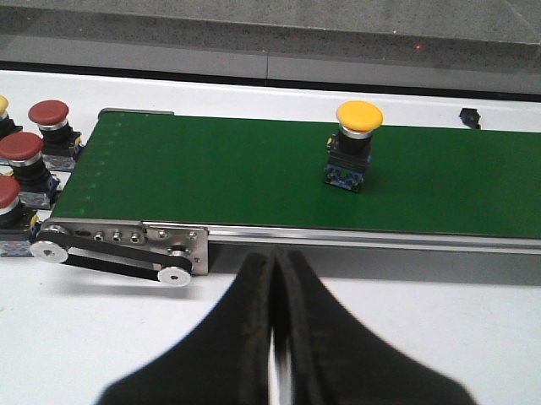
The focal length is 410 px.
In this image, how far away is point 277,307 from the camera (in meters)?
0.10

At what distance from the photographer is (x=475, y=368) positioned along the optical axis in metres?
0.34

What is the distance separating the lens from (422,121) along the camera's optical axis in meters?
0.58

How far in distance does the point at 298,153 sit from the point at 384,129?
4.08 inches

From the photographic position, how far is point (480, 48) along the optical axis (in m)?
0.57

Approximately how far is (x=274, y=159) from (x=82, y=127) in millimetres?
275

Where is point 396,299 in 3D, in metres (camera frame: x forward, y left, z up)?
(0.382, -0.115, -0.106)

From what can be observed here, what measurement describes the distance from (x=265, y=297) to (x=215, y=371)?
30 mm

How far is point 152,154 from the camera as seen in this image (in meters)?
0.40

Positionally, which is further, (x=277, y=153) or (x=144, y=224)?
(x=277, y=153)

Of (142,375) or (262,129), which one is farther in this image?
(262,129)

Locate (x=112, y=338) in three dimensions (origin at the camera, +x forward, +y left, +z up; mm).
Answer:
(339, 129, -126)

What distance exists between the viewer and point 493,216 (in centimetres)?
36.5

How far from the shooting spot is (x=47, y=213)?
16.80 inches

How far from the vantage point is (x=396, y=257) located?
1.362 ft

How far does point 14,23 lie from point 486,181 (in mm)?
615

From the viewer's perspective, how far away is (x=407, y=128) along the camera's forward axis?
448mm

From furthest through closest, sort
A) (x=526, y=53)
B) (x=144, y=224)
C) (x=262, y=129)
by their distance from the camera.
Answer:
1. (x=526, y=53)
2. (x=262, y=129)
3. (x=144, y=224)

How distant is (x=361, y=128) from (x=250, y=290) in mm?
254

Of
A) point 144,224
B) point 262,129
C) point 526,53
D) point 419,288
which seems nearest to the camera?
point 144,224

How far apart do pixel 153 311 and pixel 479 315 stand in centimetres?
28.9

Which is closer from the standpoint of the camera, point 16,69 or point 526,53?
point 526,53

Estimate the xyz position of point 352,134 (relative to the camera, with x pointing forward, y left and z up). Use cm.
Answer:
(33.4, -6.6, 4.0)
